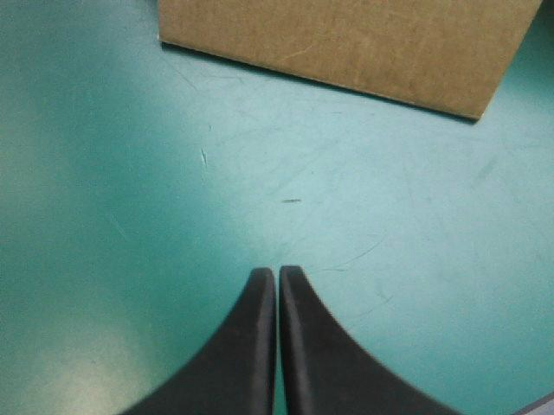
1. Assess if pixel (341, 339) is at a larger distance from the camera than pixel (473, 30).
No
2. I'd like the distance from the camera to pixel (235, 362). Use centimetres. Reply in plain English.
About 7 centimeters.
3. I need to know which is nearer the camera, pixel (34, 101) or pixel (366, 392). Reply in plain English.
I'd say pixel (366, 392).
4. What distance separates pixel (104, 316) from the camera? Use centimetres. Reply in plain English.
It's roughly 21 centimeters from the lens.
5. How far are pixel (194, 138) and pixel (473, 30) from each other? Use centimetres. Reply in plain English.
Best guess: 15 centimeters.
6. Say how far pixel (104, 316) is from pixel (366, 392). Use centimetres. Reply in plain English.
Roughly 17 centimeters.
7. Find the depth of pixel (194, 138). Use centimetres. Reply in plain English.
Approximately 23 centimeters.
